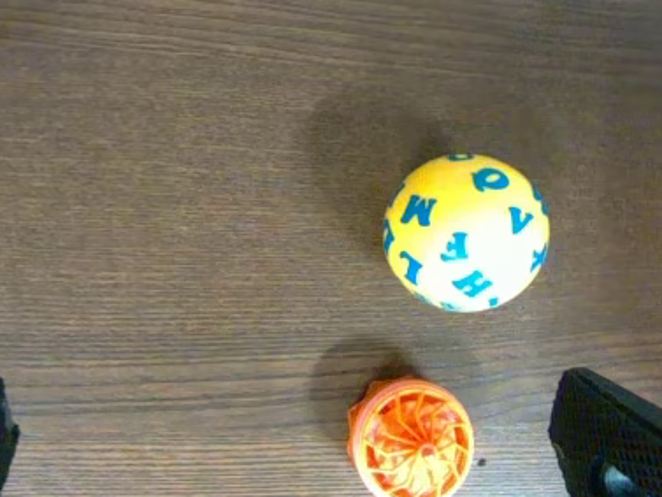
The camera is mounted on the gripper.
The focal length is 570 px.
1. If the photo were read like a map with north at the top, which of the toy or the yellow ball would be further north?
The yellow ball.
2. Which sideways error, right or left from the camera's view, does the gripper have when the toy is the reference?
Left.
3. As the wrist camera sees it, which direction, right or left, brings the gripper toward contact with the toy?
Right.
